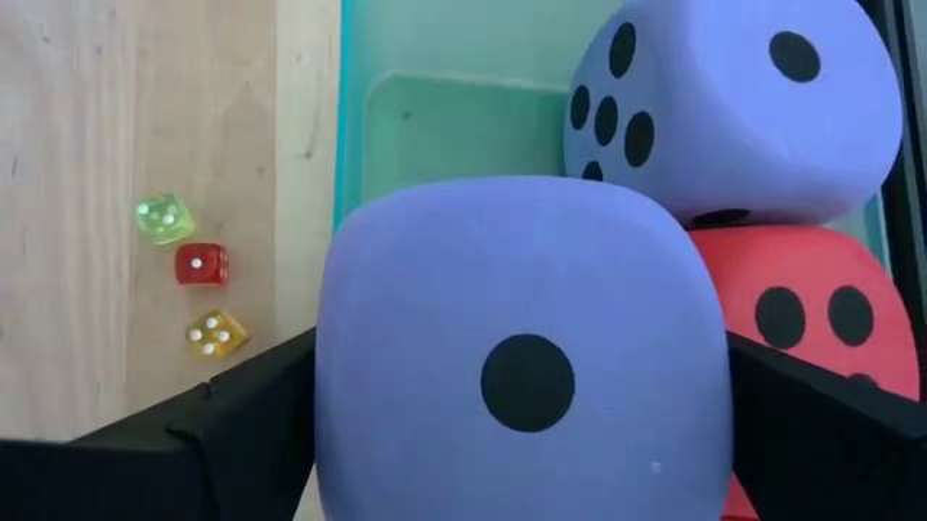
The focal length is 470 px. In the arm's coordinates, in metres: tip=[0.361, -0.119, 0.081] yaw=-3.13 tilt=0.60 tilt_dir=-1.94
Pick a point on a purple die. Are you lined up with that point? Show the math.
Purple die: at (529, 361)
Where the gripper would land if lowered vertically: (512, 343)
Offset right in the image ≈ -0.008 m (measured parallel to the ground, though from here the point appears right of the landing spot)
Offset up in the image ≈ -0.003 m
Image right, in the arm's axes = (cos(yaw), sin(yaw)) = (cos(-3.13), sin(-3.13)) = (-1.000, -0.012)
Image up, in the arm's axes = (-sin(yaw), cos(yaw)) = (0.012, -1.000)
Move = offset right * image right + offset up * image up = -0.008 * (-1.000, -0.012) + (-0.003) * (0.012, -1.000) = (0.008, 0.003) m
Goal = tip + move = (0.361, -0.119) + (0.008, 0.003) = (0.369, -0.116) m
Length of the move = sqrt(0.008^2 + 0.003^2) = 0.009 m
Lined up (within 0.02 m)? 0.009 < 0.02, so yes
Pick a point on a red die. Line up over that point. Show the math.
Red die: at (804, 319)
Where the gripper would land if lowered vertically: (512, 343)
Offset right in the image ≈ 0.080 m
Offset up in the image ≈ 0.007 m
Image right, in the arm's axes = (cos(yaw), sin(yaw)) = (cos(-3.13), sin(-3.13)) = (-1.000, -0.012)
Image up, in the arm's axes = (-sin(yaw), cos(yaw)) = (0.012, -1.000)
Move = offset right * image right + offset up * image up = 0.080 * (-1.000, -0.012) + 0.007 * (0.012, -1.000) = (-0.080, -0.008) m
Goal = tip + move = (0.361, -0.119) + (-0.080, -0.008) = (0.281, -0.127) m
Length of the move = sqrt((-0.080)^2 + (-0.008)^2) = 0.080 m
Already lined up (within 0.02 m)? 0.080 >= 0.02, so no
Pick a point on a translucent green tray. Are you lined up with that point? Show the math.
Translucent green tray: at (433, 130)
Where the gripper would land if lowered vertically: (512, 343)
Offset right in the image ≈ -0.007 m
Offset up in the image ≈ 0.089 m
Image right, in the arm's axes = (cos(yaw), sin(yaw)) = (cos(-3.13), sin(-3.13)) = (-1.000, -0.012)
Image up, in the arm's axes = (-sin(yaw), cos(yaw)) = (0.012, -1.000)
Move = offset right * image right + offset up * image up = -0.007 * (-1.000, -0.012) + 0.089 * (0.012, -1.000) = (0.008, -0.089) m
Goal = tip + move = (0.361, -0.119) + (0.008, -0.089) = (0.369, -0.208) m
Length of the move = sqrt(0.008^2 + (-0.089)^2) = 0.089 m
Lined up (within 0.02 m)? 0.089 >= 0.02, so no
